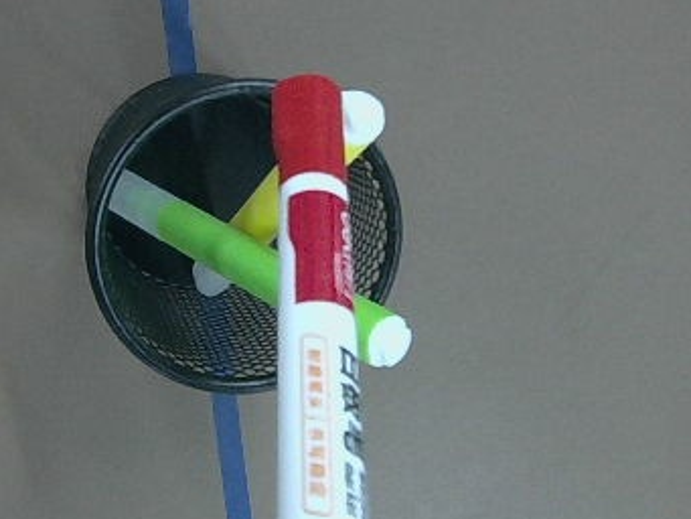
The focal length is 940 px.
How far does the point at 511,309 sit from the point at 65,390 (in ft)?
0.603

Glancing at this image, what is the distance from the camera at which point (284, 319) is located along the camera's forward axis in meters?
0.175

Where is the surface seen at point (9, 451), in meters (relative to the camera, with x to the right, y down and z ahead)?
(-0.128, 0.073, 0.353)

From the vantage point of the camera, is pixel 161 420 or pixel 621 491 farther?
pixel 621 491

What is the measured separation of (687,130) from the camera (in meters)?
0.405

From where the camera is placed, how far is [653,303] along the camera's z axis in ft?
1.379

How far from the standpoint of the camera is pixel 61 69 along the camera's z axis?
0.325 meters

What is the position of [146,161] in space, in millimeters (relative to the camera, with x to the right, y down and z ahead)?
(-71, -35, 332)

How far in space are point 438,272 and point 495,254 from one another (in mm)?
25

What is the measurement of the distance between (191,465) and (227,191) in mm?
115

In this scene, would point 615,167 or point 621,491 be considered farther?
point 621,491

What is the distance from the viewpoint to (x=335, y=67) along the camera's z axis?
0.354 metres

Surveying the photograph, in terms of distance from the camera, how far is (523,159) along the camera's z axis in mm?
386

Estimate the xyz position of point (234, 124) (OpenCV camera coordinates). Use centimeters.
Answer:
(-4.0, -4.9, 33.6)

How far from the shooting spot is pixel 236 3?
337 mm

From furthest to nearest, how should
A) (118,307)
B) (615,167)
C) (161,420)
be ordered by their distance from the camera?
(615,167) > (161,420) > (118,307)

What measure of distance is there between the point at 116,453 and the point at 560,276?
0.195m

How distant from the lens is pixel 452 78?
369mm

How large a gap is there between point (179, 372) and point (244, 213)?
5.0 centimetres

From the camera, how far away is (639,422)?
1.424ft

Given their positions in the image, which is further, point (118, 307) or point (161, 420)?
point (161, 420)

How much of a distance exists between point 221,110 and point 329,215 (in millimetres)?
161

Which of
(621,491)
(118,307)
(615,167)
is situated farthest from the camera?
(621,491)
